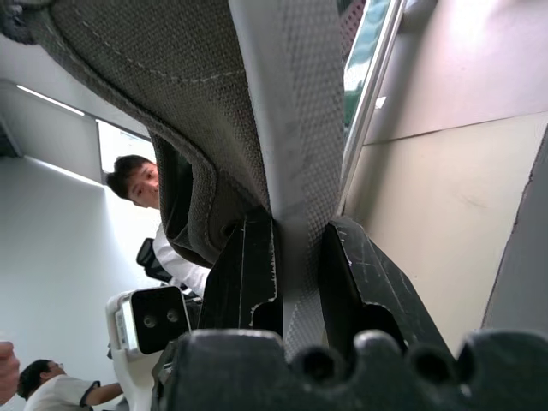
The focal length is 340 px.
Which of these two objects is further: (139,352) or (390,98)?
(390,98)

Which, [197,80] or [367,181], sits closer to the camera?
[197,80]

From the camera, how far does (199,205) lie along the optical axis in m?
0.110

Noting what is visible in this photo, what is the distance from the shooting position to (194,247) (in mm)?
130

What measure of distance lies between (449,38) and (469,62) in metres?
0.078

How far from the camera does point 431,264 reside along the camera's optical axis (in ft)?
1.040

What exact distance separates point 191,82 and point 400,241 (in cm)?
34.0

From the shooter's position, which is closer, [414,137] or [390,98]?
[414,137]

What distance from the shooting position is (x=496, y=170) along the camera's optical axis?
0.291 metres

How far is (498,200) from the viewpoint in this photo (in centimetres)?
27.8

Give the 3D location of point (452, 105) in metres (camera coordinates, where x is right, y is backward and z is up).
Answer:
(0.206, -0.377, 0.113)

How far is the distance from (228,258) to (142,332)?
16.2 cm

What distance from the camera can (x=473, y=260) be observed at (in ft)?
0.910

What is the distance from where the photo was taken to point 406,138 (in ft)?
1.429

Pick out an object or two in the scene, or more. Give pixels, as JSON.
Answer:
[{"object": "person", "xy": [137, 180]}]

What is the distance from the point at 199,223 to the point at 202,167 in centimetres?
2.7

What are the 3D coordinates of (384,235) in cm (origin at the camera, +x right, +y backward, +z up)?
(13.6, -40.0, -3.4)

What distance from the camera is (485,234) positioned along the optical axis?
277mm
